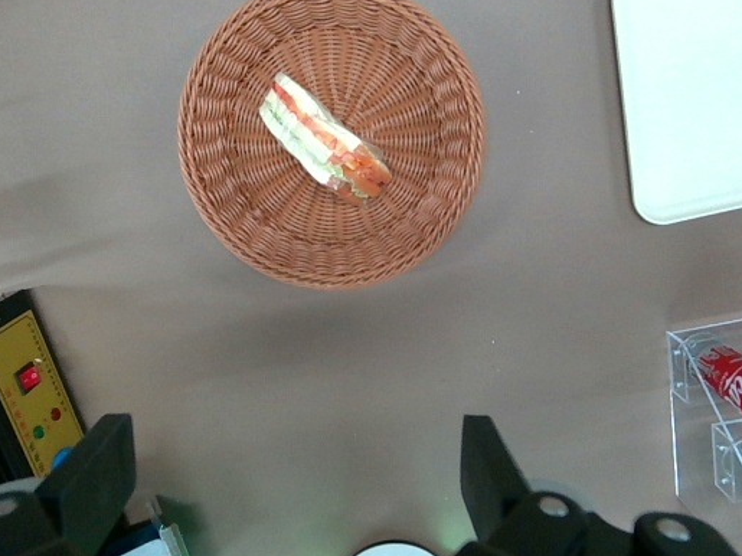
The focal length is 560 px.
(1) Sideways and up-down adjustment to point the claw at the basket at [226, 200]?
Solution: 10 centimetres to the left, 3 centimetres up.
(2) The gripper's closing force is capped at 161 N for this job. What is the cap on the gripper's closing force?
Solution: 161 N
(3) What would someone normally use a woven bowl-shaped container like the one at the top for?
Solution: It is normally used for holding or serving food and other small items.
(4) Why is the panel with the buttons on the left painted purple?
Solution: It isn't purple; it's yellow.
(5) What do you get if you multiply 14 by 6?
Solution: Multiplying 14 by 6 gives 84.
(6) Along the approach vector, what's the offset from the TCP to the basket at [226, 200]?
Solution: 42 centimetres.
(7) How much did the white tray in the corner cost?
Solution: I can't tell the tray's price from a photo.
